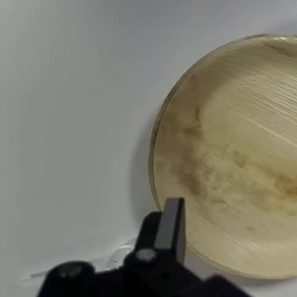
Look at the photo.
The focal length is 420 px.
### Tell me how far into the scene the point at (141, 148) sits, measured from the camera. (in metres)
0.473 m

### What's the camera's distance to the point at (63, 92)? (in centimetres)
47.3 cm

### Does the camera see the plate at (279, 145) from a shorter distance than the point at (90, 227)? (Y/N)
Y

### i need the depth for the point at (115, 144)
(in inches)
18.7 in

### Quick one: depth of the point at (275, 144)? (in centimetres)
42.3 cm

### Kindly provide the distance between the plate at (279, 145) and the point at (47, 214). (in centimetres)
27.4 cm

